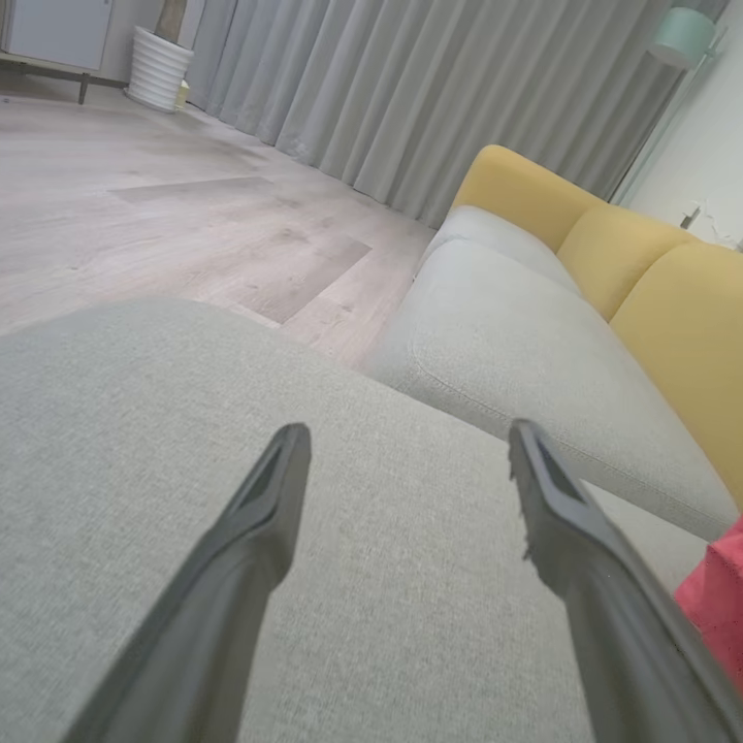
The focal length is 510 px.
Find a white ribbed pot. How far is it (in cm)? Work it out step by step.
Position in the image: (160, 60)
Opposite edges: (132, 63), (182, 79)
Apparent size = sqrt((182 - 132)^2 + (79 - 63)^2) = 52 px
Real size ≈ 27.4 cm
Distance = focal length * real size / apparent size = 510 * 27.4 / 52 = 268.7 cm
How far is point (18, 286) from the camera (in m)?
0.946
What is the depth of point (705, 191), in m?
2.111
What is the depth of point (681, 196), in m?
2.304
